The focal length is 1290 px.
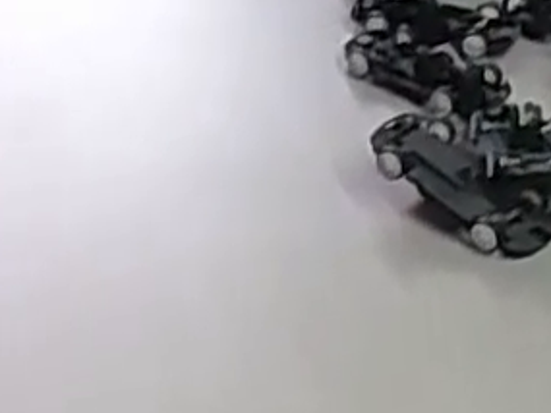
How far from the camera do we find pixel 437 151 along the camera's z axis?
1.396 ft

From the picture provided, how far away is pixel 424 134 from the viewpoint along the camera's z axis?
425 millimetres

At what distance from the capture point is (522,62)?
1.624ft

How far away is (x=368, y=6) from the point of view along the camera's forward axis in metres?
0.51

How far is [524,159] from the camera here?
41.1cm

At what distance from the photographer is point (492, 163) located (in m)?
0.41

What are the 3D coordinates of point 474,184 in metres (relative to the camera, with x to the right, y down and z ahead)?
(0.063, -0.007, 0.408)

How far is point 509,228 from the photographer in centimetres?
39.7

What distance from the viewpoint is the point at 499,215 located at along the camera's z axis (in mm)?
400

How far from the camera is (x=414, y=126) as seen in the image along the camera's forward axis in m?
0.42

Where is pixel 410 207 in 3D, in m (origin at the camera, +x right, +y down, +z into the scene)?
(0.043, 0.000, 0.414)
